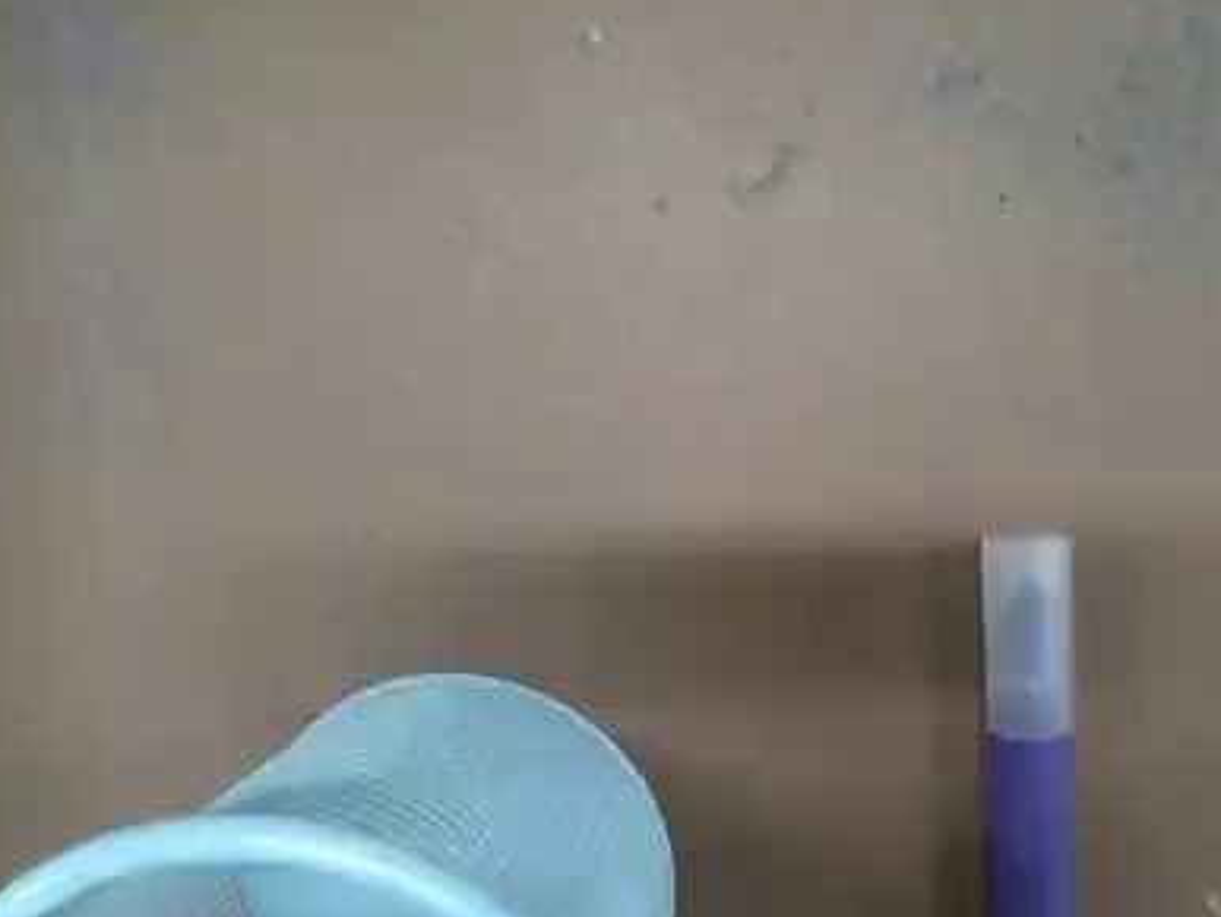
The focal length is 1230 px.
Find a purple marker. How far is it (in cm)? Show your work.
Position in the image: (1029, 877)
Opposite edges: (984, 841), (1075, 839)
Size in the image = √((1075 - 984)² + (841 - 839)²) = 91 px
Actual size ≈ 1.6 cm
Depth = focal length × actual size / size in the image = 1230 × 1.6 / 91 = 21.6 cm
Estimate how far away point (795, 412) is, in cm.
21.7
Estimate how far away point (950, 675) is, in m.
0.225
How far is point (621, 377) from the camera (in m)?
0.216
